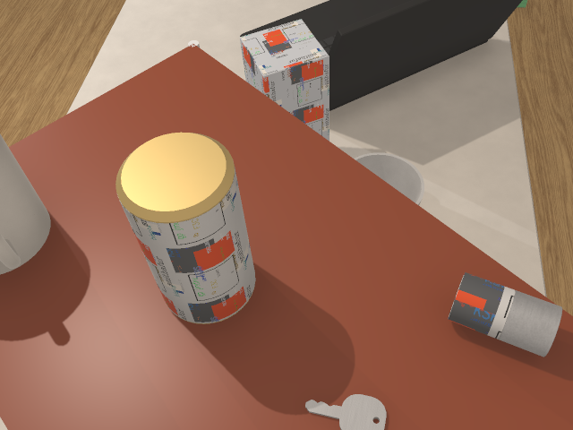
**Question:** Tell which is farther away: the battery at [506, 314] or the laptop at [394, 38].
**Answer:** The laptop

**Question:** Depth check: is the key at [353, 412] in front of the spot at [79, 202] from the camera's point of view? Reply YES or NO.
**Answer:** YES

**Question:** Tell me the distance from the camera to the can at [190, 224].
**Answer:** 31.3 centimeters

